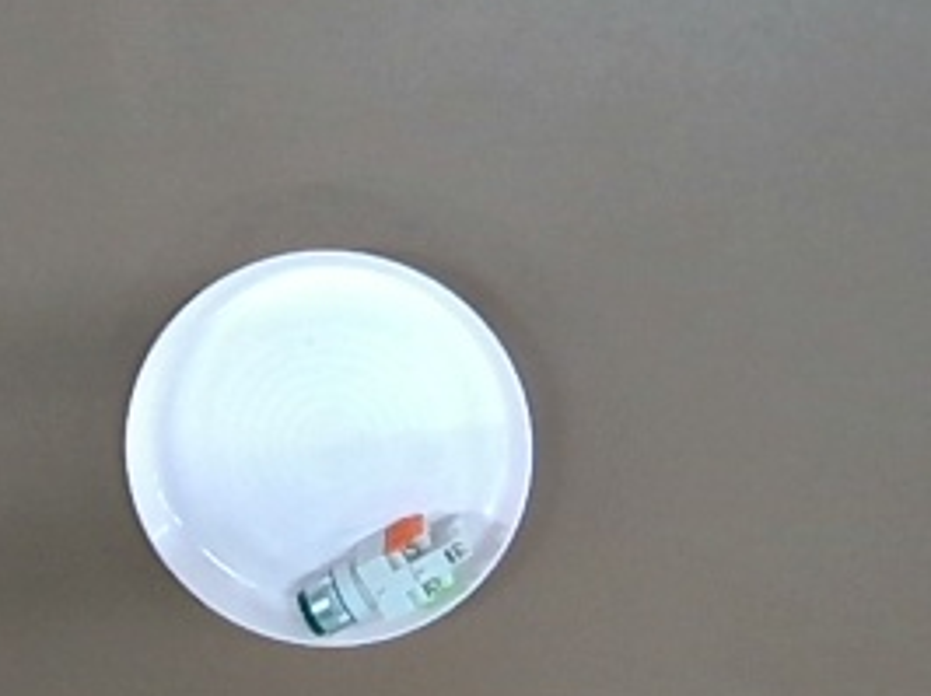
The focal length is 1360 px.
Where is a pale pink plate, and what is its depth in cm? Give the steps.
Location: (302, 396)
Opposite edges: (127, 449), (533, 449)
Apparent size = 533 - 127 = 406 px
Physical size ≈ 18.5 cm
Distance from the camera = focal length · physical size / apparent size = 1360 · 18.5 / 406 = 62.0 cm
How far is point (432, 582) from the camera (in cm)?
60.5
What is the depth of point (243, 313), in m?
0.62
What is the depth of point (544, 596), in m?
0.64
